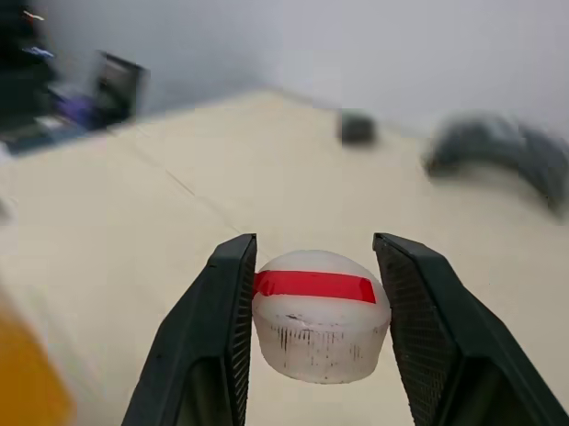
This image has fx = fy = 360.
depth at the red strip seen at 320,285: 8.0 centimeters.
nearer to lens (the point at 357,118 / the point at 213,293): The point at 213,293.
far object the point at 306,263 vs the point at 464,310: The point at 306,263.
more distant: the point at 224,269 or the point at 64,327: The point at 64,327.
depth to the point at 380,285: 8.5 centimeters.
